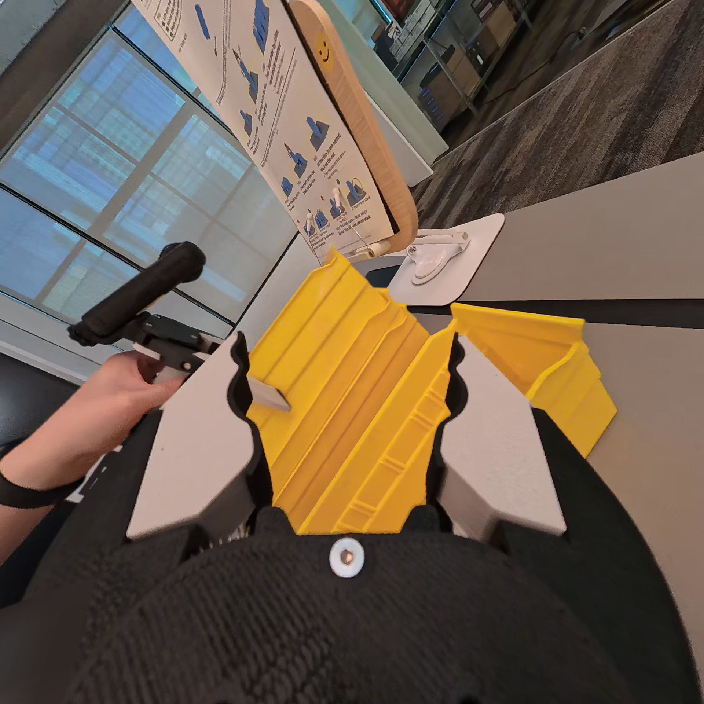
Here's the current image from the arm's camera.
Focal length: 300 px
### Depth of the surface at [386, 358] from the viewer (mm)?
Its depth is about 310 millimetres.

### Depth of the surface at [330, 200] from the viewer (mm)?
Its depth is about 406 millimetres.

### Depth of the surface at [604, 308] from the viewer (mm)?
Its depth is about 254 millimetres.

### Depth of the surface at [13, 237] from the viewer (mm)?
Its depth is about 2301 millimetres.

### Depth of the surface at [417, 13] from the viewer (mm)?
Its depth is about 2476 millimetres.

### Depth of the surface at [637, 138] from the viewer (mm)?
Its depth is about 1251 millimetres.

